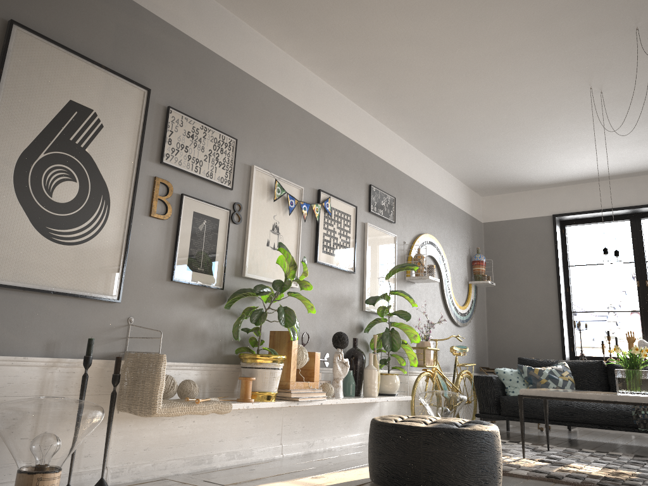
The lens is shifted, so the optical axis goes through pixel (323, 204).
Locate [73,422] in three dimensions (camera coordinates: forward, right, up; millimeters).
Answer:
(2198, -983, -855)

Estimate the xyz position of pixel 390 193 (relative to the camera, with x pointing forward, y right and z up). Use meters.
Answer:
(5.65, 0.67, 0.12)

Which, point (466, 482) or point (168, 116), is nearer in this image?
point (466, 482)

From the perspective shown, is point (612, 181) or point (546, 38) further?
point (612, 181)

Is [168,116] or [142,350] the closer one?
[142,350]

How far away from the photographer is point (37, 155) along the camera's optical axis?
2667 millimetres

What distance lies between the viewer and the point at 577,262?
36.0 metres

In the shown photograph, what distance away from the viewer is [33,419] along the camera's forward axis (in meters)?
2.13

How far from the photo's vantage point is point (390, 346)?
15.4ft

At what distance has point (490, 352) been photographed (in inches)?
288

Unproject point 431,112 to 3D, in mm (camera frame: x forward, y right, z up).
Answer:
(5388, 1038, 889)

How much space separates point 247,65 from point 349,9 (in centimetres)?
83

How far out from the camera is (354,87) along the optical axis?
16.3 feet

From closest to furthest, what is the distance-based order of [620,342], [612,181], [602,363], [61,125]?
1. [61,125]
2. [602,363]
3. [612,181]
4. [620,342]

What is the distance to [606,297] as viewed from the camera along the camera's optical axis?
34.6 metres

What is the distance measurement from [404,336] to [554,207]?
312 cm

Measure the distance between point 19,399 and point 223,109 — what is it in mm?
2158

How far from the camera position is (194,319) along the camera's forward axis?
3.37m

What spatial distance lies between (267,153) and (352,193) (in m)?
1.17

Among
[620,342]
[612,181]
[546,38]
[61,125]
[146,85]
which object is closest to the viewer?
[61,125]

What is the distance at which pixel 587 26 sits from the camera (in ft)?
13.0

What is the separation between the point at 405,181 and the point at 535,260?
2485 mm

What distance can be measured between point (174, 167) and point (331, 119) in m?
1.90
